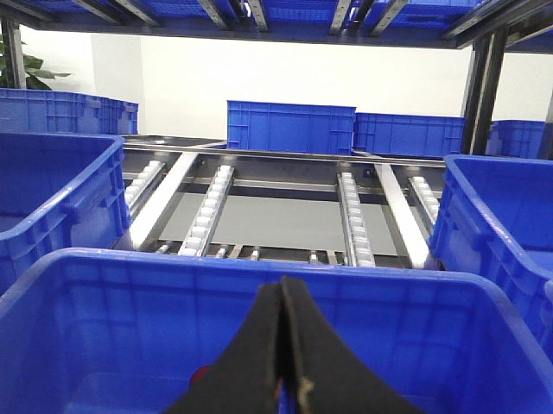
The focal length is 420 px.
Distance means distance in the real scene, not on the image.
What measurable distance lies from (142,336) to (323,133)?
1133mm

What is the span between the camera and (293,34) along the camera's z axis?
6.837 ft

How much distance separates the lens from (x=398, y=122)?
175.9 centimetres

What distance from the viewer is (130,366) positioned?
47.5 cm

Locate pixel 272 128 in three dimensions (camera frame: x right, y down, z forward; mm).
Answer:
(-4, -240, 1475)

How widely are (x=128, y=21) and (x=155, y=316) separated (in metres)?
1.957

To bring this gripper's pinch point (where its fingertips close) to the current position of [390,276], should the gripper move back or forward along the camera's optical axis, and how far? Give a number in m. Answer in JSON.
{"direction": "forward", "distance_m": 0.288}

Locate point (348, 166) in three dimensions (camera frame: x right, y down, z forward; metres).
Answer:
(0.192, -0.080, 1.089)

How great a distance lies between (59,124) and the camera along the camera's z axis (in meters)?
1.469

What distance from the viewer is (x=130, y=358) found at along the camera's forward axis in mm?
469

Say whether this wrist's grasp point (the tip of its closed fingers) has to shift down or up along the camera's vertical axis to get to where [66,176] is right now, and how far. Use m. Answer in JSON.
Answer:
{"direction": "up", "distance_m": 0.068}

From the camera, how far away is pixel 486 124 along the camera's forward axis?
1.792 metres

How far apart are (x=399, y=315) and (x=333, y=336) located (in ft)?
1.204

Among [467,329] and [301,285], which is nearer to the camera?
[301,285]

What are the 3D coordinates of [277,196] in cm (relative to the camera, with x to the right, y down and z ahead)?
(1.1, -0.2, 110.4)

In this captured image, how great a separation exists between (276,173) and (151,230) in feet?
1.453

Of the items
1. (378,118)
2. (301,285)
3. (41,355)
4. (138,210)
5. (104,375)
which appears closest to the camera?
(301,285)

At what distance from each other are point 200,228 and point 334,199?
43.6 cm

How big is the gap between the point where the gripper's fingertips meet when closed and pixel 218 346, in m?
0.364

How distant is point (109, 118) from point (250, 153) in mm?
900

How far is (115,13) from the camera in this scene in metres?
1.932

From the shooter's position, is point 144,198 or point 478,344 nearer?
point 478,344

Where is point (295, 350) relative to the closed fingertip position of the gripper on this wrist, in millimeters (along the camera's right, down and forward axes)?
(1, -3, -36)

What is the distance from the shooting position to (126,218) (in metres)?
0.732

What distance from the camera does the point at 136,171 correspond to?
1110 millimetres

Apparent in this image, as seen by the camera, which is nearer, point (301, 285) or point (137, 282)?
point (301, 285)

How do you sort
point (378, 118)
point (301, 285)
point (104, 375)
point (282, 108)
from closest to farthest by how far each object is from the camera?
point (301, 285) < point (104, 375) < point (282, 108) < point (378, 118)
